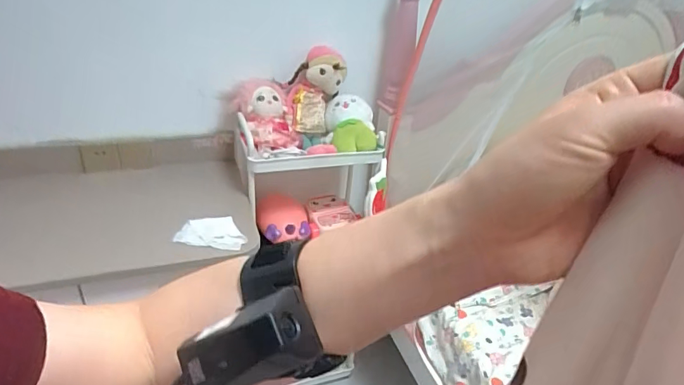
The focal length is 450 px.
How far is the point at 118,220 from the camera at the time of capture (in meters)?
1.23

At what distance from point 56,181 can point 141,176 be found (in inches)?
8.82

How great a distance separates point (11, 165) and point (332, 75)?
84.6 centimetres

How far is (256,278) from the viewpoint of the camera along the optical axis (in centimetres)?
24.5

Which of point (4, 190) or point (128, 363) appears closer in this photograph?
point (128, 363)

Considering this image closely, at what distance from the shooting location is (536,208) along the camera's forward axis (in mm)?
181

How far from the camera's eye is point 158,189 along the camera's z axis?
1.19 metres

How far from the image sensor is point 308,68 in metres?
1.14

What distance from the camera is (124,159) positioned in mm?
1151

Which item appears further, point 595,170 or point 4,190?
point 4,190

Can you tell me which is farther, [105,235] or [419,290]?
[105,235]

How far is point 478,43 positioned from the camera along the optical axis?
116.1 centimetres

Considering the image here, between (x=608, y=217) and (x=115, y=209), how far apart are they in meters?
1.25

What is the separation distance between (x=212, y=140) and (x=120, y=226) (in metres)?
0.34

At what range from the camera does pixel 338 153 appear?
1.10 m

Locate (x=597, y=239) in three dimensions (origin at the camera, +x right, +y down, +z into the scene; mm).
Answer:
(105, 19, 186)

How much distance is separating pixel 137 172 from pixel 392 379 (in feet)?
3.60

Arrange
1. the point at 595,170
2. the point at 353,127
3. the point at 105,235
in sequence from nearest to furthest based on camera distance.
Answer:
1. the point at 595,170
2. the point at 353,127
3. the point at 105,235

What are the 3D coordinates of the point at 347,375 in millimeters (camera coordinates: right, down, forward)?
(19, 647, 1604)

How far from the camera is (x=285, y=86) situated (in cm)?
116.3

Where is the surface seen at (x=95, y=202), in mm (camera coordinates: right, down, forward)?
(-658, 28, 1208)

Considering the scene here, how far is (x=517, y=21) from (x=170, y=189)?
101.0 cm

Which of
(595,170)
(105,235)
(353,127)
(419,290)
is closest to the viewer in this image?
(595,170)
